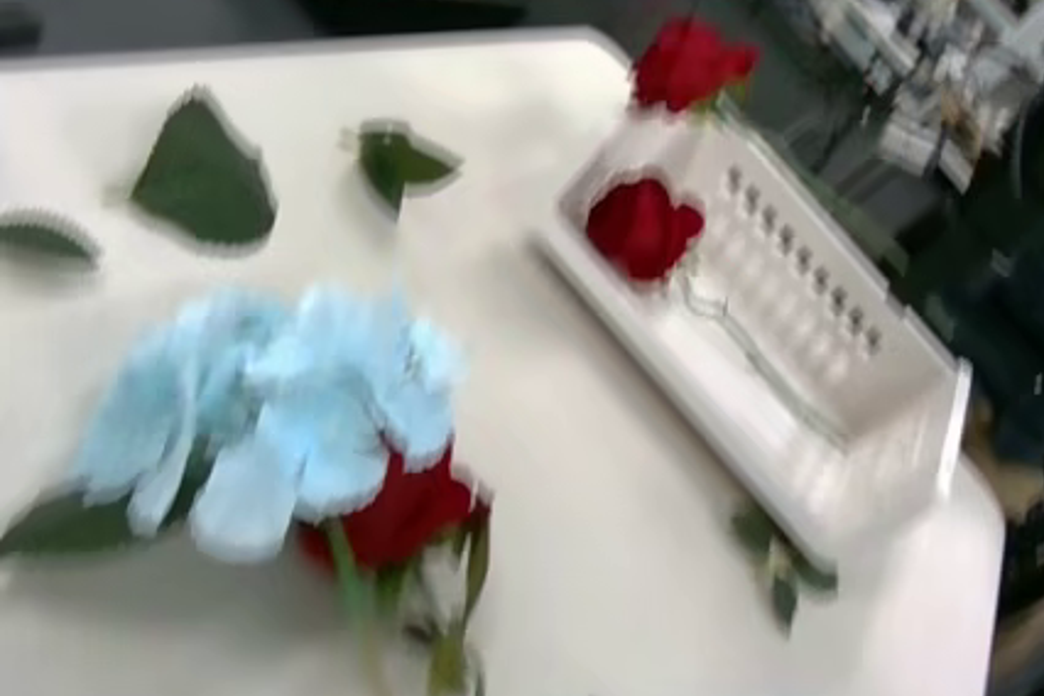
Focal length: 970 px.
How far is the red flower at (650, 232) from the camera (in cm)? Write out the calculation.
Physical size ≈ 7.8 cm
Opposite edges: (606, 194), (680, 257)
Apparent size = √((680 − 606)² + (257 − 194)²) = 97 px
Distance from the camera = focal length × physical size / apparent size = 970 × 7.8 / 97 = 78.0 cm
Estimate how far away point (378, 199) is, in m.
0.657
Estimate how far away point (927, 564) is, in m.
0.866
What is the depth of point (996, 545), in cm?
99.7
